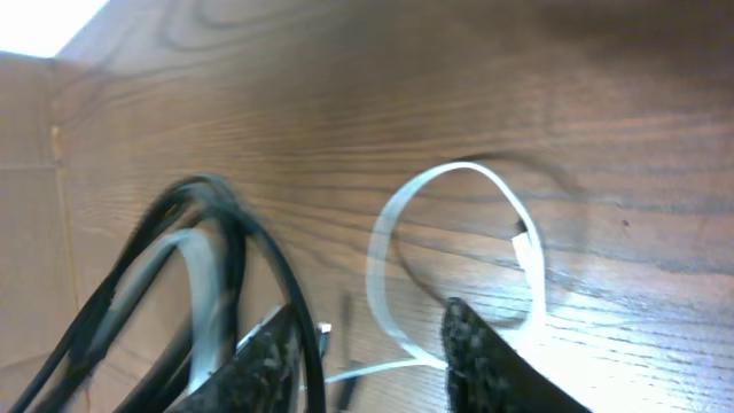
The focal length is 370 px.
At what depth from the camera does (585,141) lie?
177 mm

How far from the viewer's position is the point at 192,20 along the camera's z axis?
0.389m

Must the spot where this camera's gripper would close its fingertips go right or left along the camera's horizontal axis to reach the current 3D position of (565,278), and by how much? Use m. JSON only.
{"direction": "right", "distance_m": 0.103}

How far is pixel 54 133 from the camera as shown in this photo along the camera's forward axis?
0.769m

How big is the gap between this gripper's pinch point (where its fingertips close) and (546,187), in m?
0.140

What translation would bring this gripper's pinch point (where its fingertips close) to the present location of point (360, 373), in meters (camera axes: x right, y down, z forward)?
(-0.002, 0.094, 0.190)

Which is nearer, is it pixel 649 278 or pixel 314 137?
pixel 649 278

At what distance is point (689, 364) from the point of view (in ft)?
0.525

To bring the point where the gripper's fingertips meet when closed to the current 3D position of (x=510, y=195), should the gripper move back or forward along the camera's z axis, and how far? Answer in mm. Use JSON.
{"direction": "forward", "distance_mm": 106}

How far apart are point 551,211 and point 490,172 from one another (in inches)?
1.48

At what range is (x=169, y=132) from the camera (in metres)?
0.446

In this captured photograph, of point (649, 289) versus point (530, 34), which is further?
point (530, 34)

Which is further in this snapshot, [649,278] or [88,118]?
[88,118]

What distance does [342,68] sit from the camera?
0.267 meters

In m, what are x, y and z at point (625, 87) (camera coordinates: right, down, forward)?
(0.117, -0.052, 0.165)

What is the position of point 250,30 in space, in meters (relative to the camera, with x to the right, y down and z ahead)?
(-0.101, -0.155, 0.330)

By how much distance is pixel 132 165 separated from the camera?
52.7 centimetres

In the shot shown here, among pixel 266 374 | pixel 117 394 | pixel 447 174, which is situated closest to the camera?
pixel 266 374

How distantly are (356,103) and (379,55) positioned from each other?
0.036 meters

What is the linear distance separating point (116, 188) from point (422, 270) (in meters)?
0.548

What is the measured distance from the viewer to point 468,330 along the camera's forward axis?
8.4 centimetres

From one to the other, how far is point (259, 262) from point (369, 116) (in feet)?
0.598

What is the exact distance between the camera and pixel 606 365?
0.180 meters

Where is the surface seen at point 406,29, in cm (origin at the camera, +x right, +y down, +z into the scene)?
(2.7, -11.0, 23.2)

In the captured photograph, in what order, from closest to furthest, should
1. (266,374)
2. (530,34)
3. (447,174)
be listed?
(266,374) < (530,34) < (447,174)

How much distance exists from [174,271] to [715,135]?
0.515 m

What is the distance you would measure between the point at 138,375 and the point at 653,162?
0.719 meters
